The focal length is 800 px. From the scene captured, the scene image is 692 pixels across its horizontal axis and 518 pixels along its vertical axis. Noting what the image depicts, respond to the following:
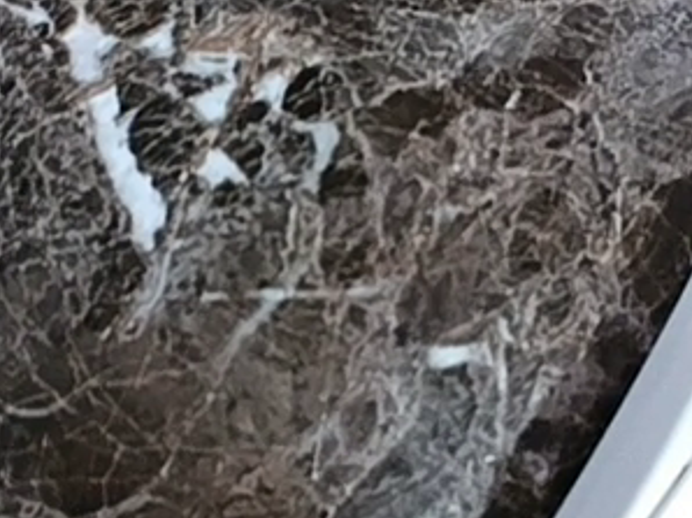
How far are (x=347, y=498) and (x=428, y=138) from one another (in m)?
0.06

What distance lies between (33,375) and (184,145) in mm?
43

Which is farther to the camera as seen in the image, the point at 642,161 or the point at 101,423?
the point at 642,161

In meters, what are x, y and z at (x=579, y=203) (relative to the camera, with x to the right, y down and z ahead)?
(0.042, -0.010, 0.139)

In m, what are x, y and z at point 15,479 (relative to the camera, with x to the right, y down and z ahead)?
(-0.051, 0.034, 0.114)

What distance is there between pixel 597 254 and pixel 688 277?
0.070ft

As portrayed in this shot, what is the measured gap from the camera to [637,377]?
0.14 metres

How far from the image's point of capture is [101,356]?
0.12 m

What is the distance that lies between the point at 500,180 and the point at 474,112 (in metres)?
0.01

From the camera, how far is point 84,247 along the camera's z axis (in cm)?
11.9

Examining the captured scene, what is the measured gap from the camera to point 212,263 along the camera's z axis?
0.12 m

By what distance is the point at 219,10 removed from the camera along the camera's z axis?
0.414 feet

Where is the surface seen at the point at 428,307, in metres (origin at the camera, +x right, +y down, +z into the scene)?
(0.014, 0.008, 0.131)

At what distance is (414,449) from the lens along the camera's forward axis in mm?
129

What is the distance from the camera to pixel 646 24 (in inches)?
5.74

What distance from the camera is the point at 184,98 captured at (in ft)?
0.41

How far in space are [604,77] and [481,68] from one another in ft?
0.08

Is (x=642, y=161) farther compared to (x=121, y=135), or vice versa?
(x=642, y=161)

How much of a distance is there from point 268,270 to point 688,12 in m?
0.10

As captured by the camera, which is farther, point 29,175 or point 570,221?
point 570,221

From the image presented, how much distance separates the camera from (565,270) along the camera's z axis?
5.42 inches
